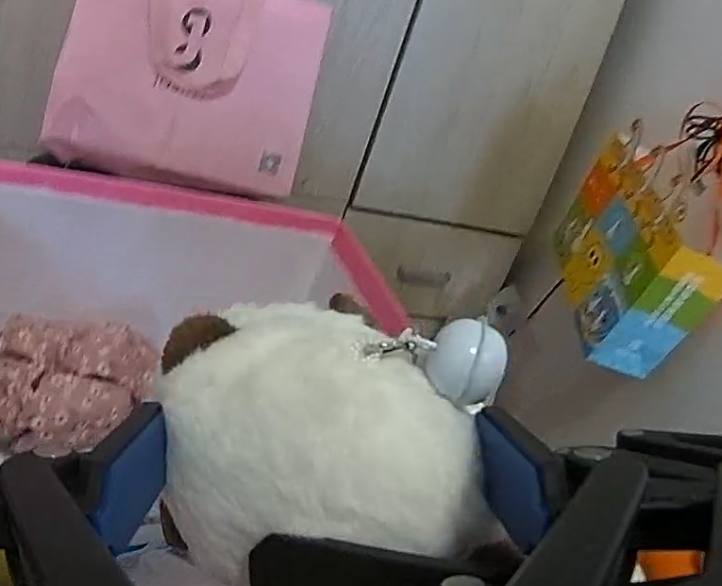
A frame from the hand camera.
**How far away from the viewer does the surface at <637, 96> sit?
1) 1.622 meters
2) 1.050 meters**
2)

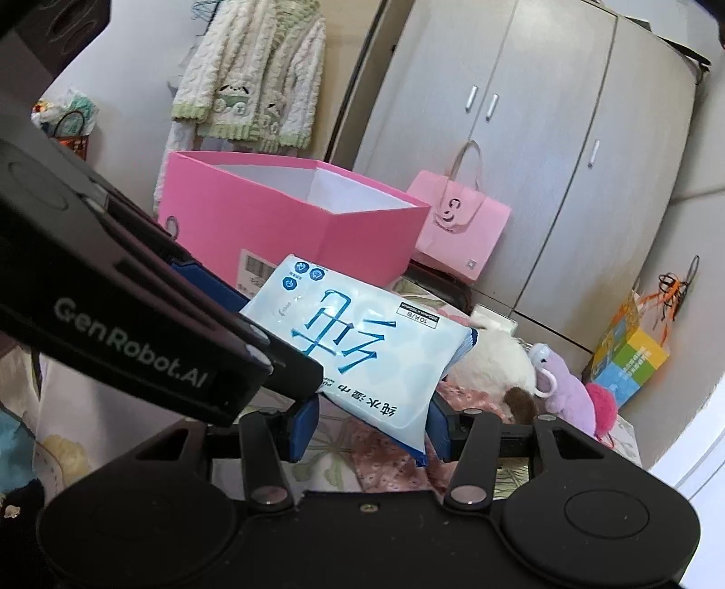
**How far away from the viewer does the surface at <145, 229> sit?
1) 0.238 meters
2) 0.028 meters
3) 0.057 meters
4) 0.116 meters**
4)

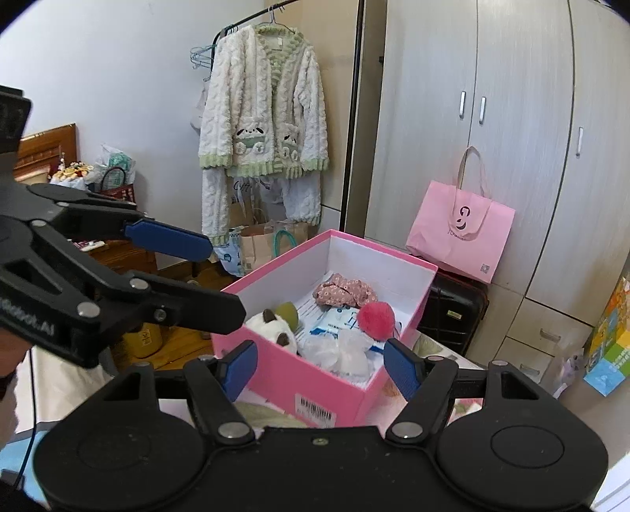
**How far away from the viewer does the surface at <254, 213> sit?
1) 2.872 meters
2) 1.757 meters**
2)

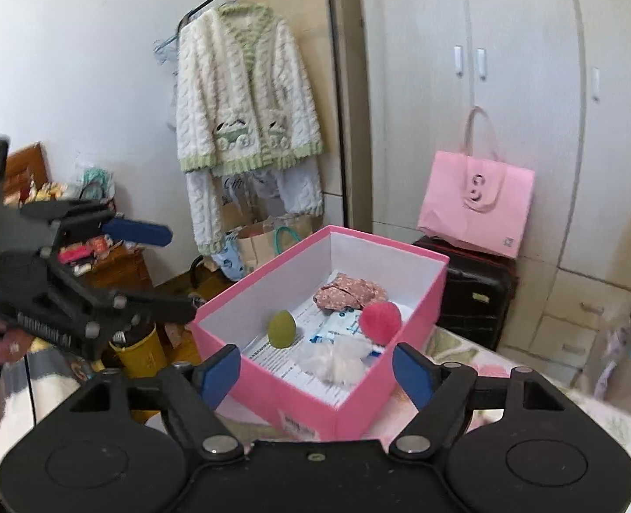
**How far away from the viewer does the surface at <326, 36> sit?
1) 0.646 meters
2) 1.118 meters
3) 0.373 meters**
2)

